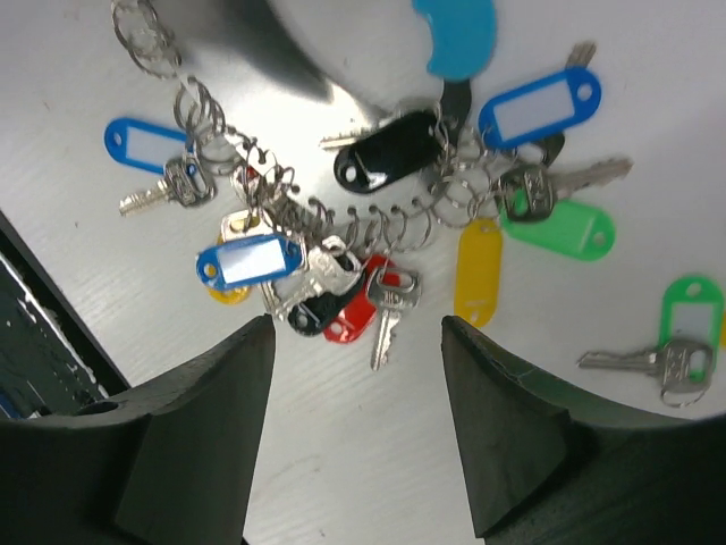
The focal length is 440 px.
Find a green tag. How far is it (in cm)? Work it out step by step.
Pixel: (579, 232)
Opposite edges: (551, 250), (566, 200)
Apparent size = √((566 − 551)² + (250 − 200)²) = 52 px
True size ≈ 2.1 cm
Distance = focal length × true size ÷ apparent size = 440 × 2.1 ÷ 52 = 17.8 cm
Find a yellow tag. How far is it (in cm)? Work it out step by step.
Pixel: (480, 244)
Opposite edges: (457, 271), (499, 275)
Apparent size = √((499 − 457)² + (275 − 271)²) = 42 px
True size ≈ 1.8 cm
Distance = focal length × true size ÷ apparent size = 440 × 1.8 ÷ 42 = 18.9 cm
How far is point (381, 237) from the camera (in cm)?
20.1
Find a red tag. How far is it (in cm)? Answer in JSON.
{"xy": [356, 317], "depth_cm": 20.8}
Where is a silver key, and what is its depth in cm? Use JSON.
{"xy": [391, 300], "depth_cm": 20.6}
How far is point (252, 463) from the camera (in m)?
0.121
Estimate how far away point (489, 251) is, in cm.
19.1
